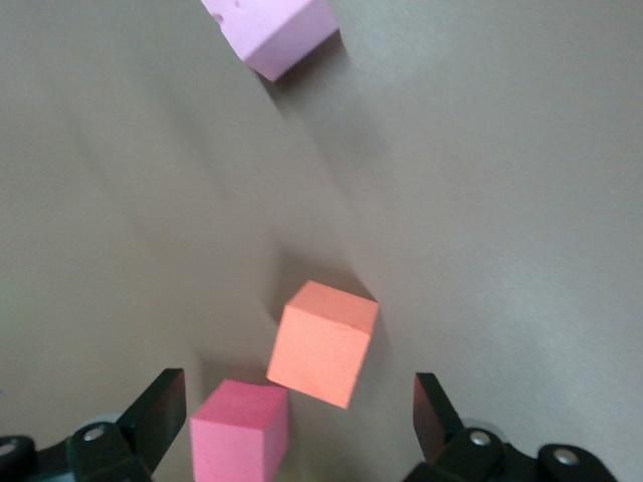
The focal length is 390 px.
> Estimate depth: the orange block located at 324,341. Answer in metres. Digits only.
0.261
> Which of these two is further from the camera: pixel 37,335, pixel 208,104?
pixel 37,335
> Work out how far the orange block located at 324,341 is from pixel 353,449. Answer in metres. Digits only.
0.146
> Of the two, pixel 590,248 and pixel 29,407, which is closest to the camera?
pixel 590,248
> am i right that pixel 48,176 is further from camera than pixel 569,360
Yes
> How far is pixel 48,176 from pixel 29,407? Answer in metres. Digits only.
0.256
